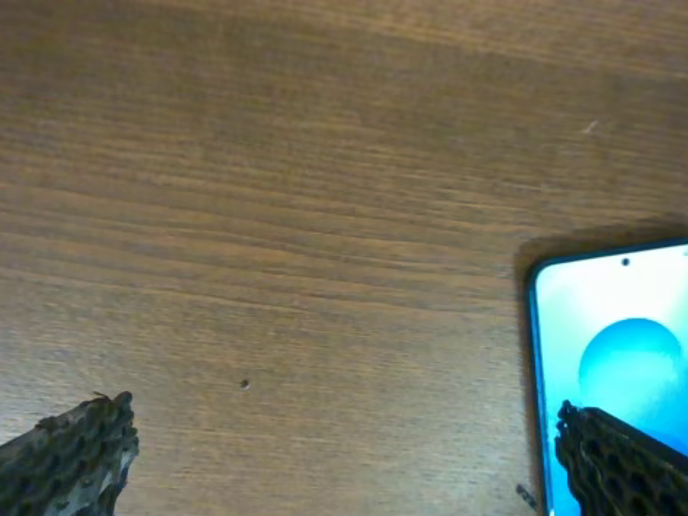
How far is the phone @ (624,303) laterally from where the fingertips are? No need to be exact.
=> Right 11 centimeters.
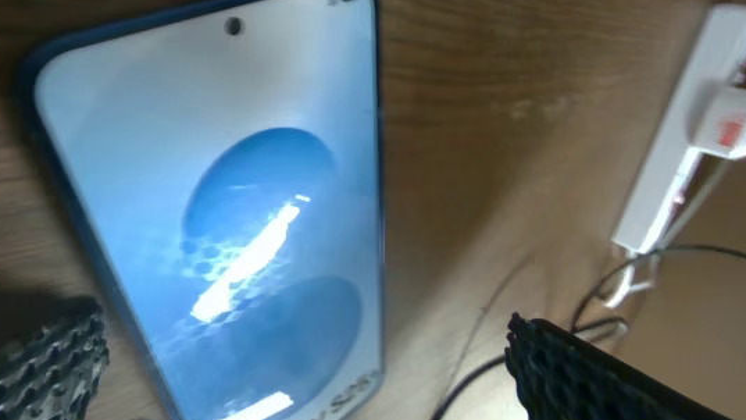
How far is the phone laterally from where the fingertips are? No need to be exact.
=> Left 2 centimeters.
